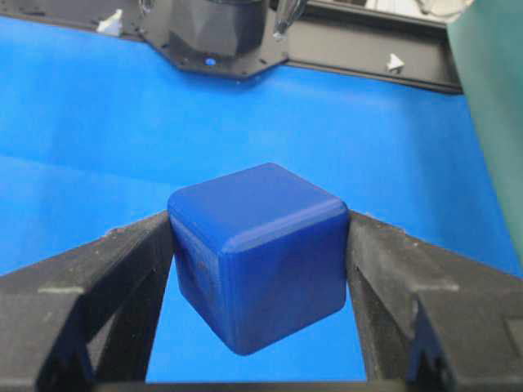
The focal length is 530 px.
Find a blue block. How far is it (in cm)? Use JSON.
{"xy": [257, 254], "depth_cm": 12.5}
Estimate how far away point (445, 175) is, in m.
0.645
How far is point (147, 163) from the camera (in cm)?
56.9
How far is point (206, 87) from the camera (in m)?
0.657
